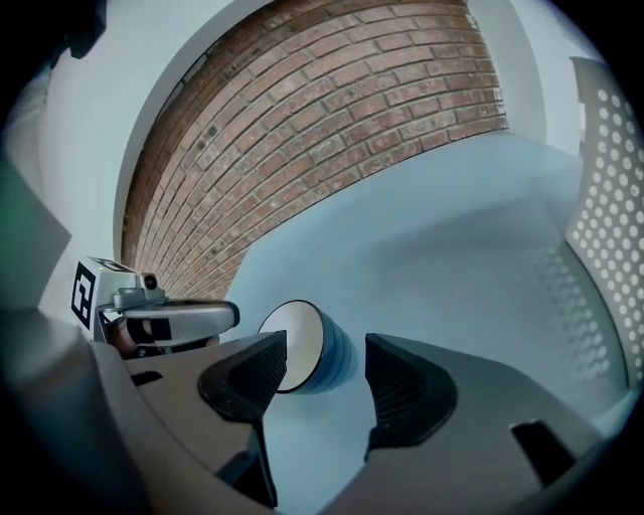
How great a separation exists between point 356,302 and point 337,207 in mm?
320

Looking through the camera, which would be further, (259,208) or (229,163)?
(259,208)

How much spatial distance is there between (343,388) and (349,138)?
607mm

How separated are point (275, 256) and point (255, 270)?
89mm

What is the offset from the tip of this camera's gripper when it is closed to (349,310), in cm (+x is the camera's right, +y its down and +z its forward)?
(4.6, 2.0, 10.8)

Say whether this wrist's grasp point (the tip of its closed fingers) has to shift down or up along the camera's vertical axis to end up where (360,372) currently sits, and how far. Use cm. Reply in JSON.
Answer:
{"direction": "down", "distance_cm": 7.8}

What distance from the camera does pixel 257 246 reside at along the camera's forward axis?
0.614 meters

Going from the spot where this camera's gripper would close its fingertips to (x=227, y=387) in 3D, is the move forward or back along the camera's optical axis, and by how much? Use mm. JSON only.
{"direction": "back", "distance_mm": 65}

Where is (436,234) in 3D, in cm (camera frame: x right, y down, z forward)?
(18.2, -4.2, 21.0)

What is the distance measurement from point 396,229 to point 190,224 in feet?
2.899

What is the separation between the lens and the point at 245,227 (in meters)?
0.635

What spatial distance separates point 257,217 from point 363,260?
1.715ft

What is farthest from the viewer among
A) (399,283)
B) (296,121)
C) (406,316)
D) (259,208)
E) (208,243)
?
(208,243)

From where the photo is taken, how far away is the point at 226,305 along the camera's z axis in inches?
4.92

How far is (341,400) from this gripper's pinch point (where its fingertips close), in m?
0.118

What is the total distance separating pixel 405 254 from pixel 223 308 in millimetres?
246

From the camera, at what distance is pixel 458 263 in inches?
6.48

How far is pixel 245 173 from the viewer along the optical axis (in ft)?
1.570

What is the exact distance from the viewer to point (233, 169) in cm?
46.4

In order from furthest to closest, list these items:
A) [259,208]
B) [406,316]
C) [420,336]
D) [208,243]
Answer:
[208,243] > [259,208] > [406,316] > [420,336]

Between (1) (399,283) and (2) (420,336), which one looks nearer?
(2) (420,336)

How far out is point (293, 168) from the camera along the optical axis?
47.6cm

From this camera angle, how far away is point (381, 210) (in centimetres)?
32.4

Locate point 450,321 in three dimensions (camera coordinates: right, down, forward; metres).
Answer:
(0.141, 0.068, 0.133)

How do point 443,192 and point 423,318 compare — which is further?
point 443,192

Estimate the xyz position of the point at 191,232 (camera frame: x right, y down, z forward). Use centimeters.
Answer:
(-68.7, -14.5, 64.1)

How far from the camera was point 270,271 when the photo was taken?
41.4cm
